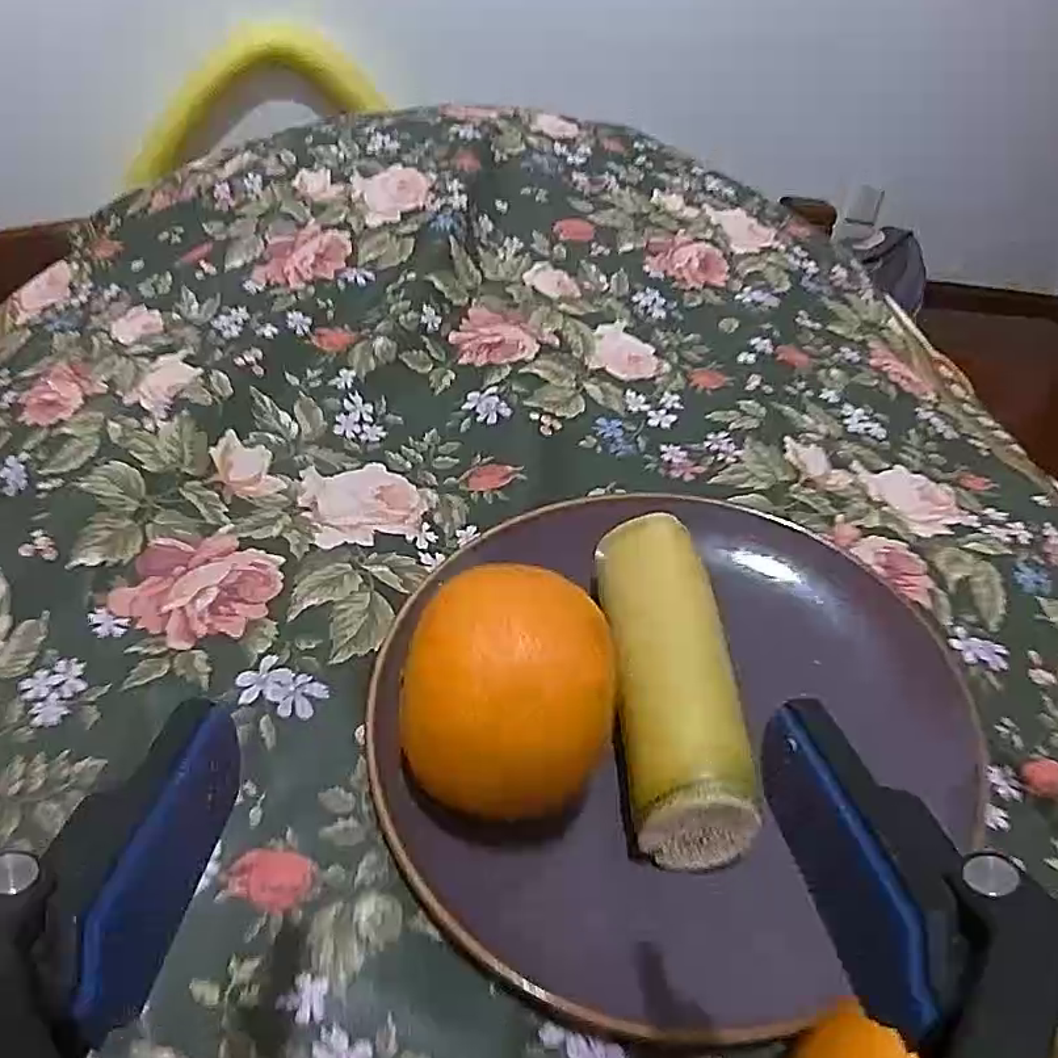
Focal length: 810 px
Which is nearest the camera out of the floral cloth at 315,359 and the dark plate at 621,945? the dark plate
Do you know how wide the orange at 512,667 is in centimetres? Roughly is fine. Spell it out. five centimetres
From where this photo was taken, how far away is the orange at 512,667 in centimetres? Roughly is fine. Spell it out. nineteen centimetres
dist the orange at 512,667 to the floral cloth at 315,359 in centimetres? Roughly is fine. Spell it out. twenty-four centimetres
